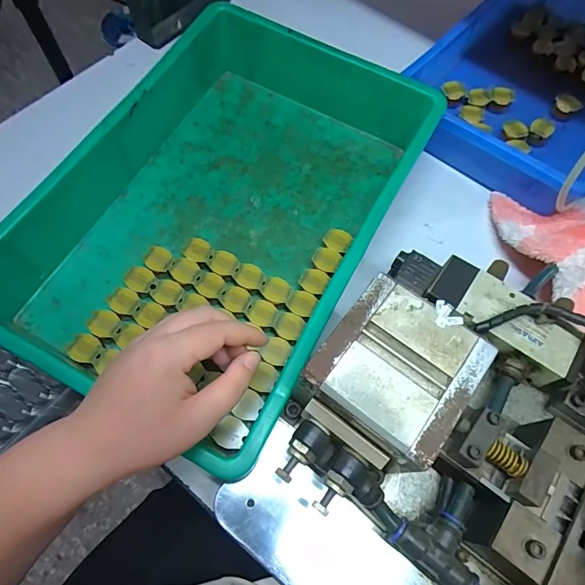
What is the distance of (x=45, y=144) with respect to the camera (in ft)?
1.831

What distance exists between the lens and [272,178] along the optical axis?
473 millimetres

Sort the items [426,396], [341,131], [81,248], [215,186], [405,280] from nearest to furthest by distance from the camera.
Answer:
1. [426,396]
2. [405,280]
3. [81,248]
4. [215,186]
5. [341,131]

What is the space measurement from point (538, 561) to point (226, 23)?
58.4 cm

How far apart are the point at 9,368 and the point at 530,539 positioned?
0.635m

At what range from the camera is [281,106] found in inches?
20.58

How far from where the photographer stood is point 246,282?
0.394 metres

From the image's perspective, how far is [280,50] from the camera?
48.1 cm

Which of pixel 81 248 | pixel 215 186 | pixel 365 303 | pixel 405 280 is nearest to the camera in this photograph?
pixel 365 303

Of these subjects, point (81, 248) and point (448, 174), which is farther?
point (448, 174)

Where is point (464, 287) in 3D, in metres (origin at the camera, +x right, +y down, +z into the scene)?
(0.146, -0.003, 0.341)

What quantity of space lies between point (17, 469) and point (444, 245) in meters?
0.440

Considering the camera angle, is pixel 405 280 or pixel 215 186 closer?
pixel 405 280

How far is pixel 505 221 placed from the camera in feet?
1.499

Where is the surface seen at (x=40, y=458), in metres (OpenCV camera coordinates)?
(-0.147, 0.097, 0.217)

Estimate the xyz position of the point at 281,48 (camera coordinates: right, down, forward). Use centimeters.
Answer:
(-1.4, -28.5, 47.9)

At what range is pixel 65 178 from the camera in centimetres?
35.9

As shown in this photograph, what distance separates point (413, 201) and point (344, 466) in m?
0.338

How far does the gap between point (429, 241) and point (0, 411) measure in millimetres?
614

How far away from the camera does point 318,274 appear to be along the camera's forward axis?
0.401m

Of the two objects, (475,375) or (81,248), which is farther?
(81,248)

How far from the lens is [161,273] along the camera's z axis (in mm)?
393

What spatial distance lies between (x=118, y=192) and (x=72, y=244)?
79mm
